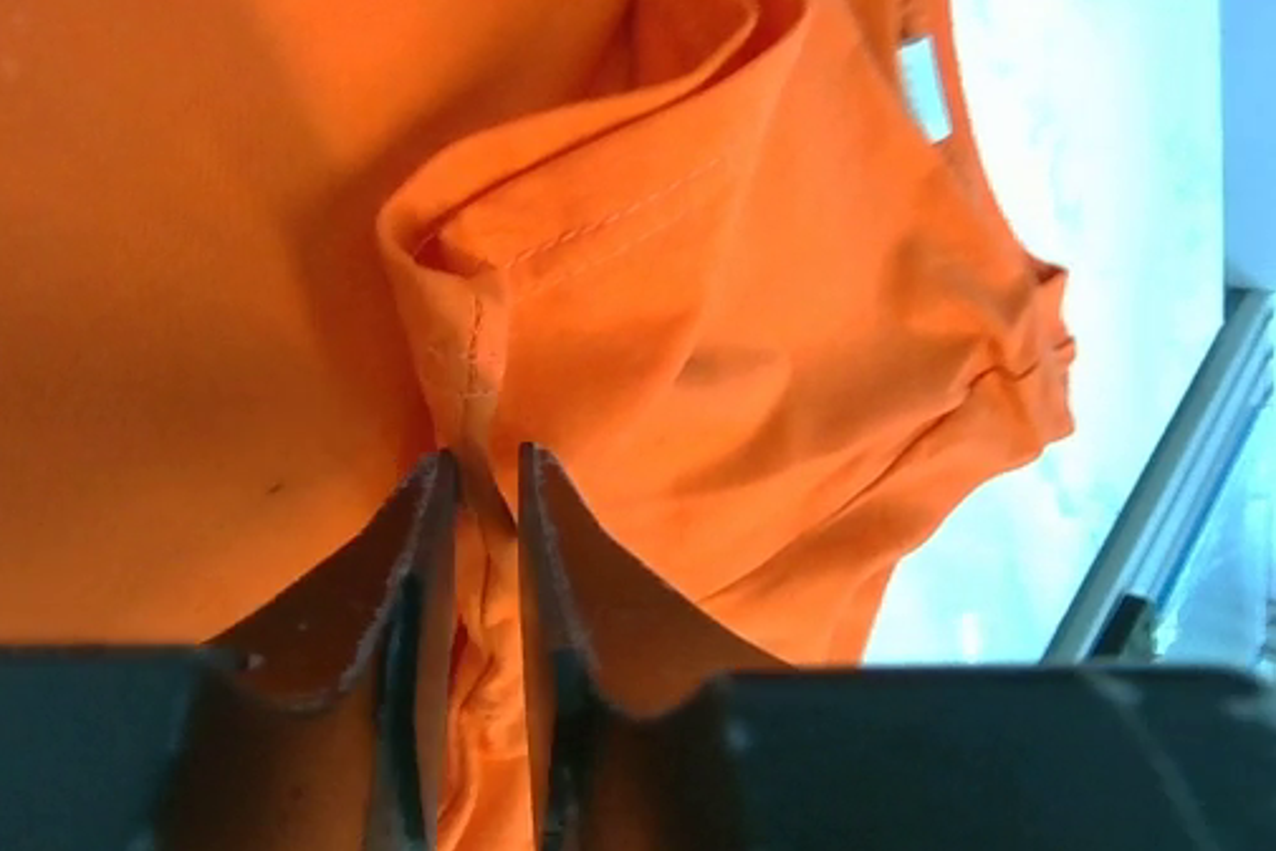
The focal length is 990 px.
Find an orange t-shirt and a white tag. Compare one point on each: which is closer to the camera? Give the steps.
Orange t-shirt: pixel (193, 132), depth ~ 13.3 cm
White tag: pixel (918, 61), depth ~ 23.7 cm
Compare the depths: 13.3 < 23.7
Closer: orange t-shirt
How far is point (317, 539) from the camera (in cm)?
15.7
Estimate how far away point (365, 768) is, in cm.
4.7
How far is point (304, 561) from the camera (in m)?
0.16
